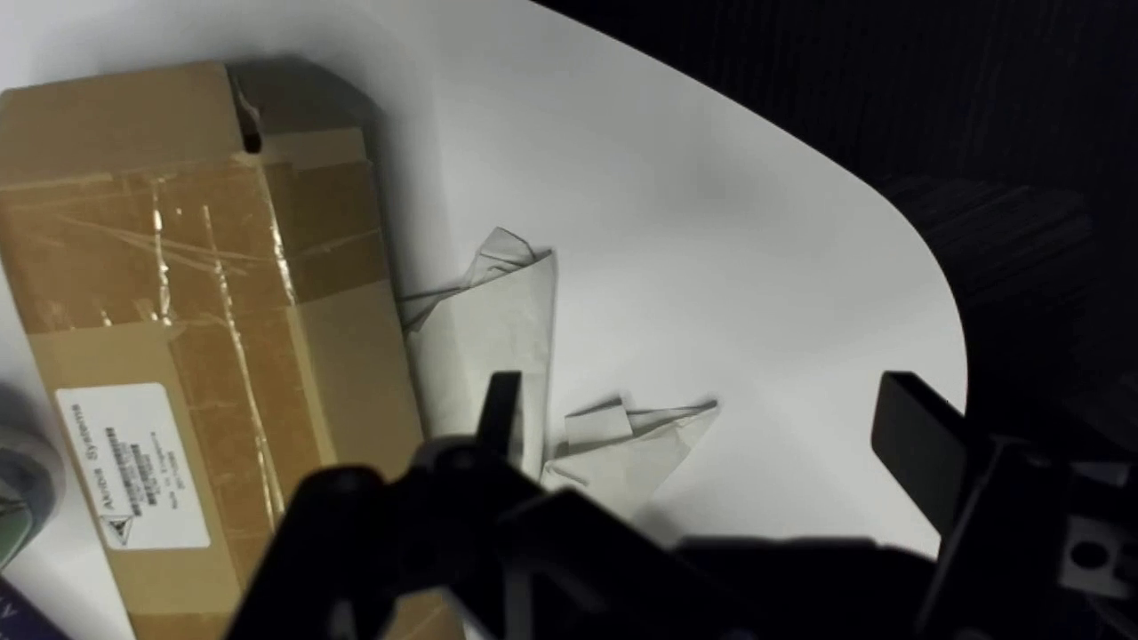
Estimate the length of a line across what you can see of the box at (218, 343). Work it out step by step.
Actual size: about 14.0 cm
Edges: (42, 377), (395, 311)
Size in the image = sqrt((395 - 42)^2 + (377 - 311)^2) = 359 px
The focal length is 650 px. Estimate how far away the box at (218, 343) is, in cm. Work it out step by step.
Depth = focal length * actual size / size in the image = 650 * 14.0 / 359 = 25.3 cm
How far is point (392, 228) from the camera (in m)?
0.30
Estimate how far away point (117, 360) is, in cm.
25.2
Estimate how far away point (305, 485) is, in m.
0.11
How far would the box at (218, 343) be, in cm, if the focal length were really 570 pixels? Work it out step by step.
Depth = focal length * actual size / size in the image = 570 * 14.0 / 359 = 22.2 cm
